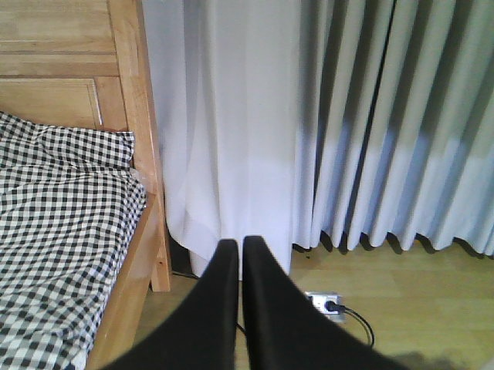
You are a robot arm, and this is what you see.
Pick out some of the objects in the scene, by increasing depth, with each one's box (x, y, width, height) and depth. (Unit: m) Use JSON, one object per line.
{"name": "black white checkered bedsheet", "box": [0, 112, 145, 257], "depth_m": 0.827}
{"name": "wooden bed frame", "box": [0, 0, 171, 369], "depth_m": 0.931}
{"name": "white curtain", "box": [144, 0, 350, 274], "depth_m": 1.094}

